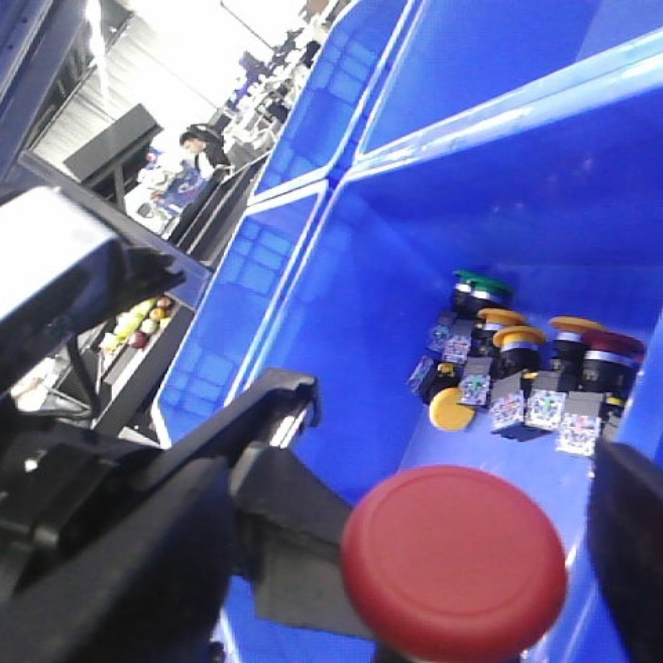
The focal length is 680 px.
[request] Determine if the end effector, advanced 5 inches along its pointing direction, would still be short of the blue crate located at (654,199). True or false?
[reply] True
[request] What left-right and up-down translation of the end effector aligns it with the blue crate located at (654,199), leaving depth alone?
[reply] 5 inches right, then 0 inches up
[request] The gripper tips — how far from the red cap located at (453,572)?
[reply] Approx. 1 inch
